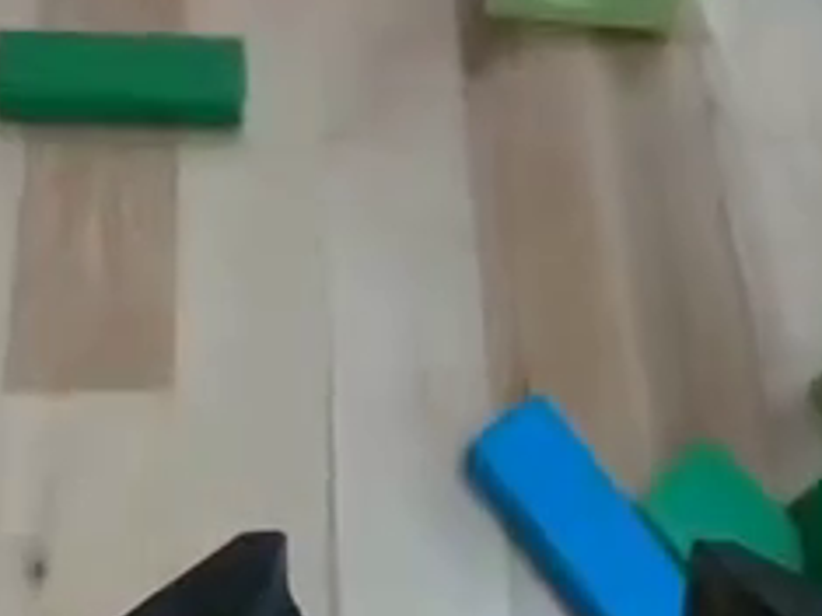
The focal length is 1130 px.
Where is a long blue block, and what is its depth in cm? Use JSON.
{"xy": [561, 505], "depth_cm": 28.8}
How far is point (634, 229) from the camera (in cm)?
33.7
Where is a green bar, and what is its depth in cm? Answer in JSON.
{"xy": [71, 78], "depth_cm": 33.1}
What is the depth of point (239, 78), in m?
0.34
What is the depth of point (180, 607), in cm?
8.6
